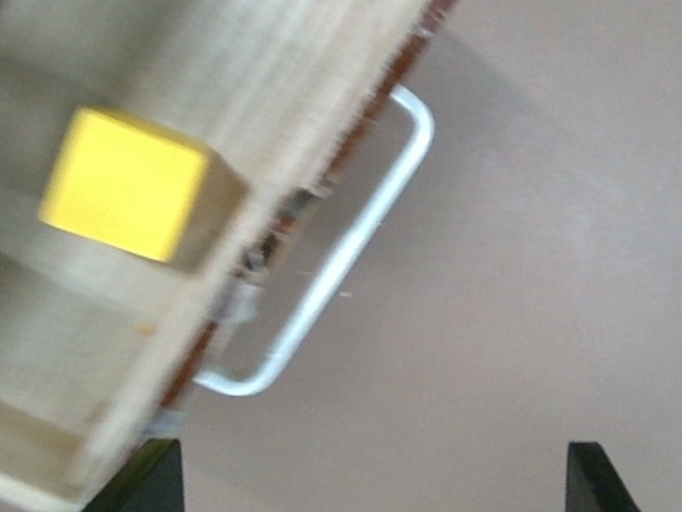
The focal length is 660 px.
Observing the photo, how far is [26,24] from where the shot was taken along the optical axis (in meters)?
0.30

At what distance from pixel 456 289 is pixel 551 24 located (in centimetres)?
20.1

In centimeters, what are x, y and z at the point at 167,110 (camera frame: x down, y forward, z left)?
(-6.8, 31.5, 8.0)

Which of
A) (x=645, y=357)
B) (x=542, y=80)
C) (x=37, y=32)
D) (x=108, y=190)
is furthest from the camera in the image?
(x=645, y=357)

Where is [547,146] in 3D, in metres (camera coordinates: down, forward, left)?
(-0.080, 0.459, -0.150)

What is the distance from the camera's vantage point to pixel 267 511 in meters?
0.50

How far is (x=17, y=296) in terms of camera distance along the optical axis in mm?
327

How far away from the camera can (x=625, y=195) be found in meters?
0.47

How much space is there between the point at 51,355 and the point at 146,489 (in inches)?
8.72

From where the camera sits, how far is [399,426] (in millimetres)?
493

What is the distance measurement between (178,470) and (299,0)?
0.23 meters

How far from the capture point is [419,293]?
1.550ft

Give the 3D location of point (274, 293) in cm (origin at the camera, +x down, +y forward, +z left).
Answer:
(2.5, 46.2, 4.5)

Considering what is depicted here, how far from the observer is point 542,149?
0.46 meters

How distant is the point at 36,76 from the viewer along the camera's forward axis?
1.003 feet

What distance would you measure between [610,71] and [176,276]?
13.08 inches

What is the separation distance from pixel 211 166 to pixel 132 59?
6.1 centimetres

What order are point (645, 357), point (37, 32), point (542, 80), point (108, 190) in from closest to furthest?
point (108, 190), point (37, 32), point (542, 80), point (645, 357)

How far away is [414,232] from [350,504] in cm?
21.2

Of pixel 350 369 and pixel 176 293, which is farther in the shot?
pixel 350 369

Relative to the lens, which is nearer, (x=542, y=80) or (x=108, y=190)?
(x=108, y=190)

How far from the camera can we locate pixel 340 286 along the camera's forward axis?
18.33 inches

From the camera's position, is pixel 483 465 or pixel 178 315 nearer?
pixel 178 315
